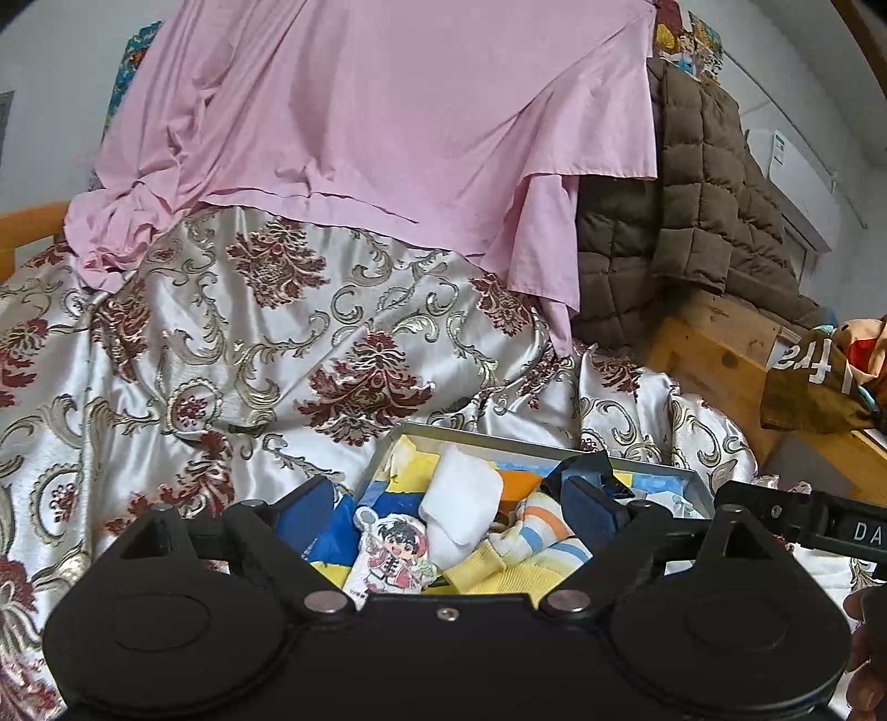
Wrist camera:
Does the width of the white folded cloth exceed 90 mm? True or false?

False.

Which one's nearer, the pink garment or the brown quilted jacket?

The brown quilted jacket.

Of the shallow grey box and the striped yellow sock, which is a longer way from the camera?

The shallow grey box.

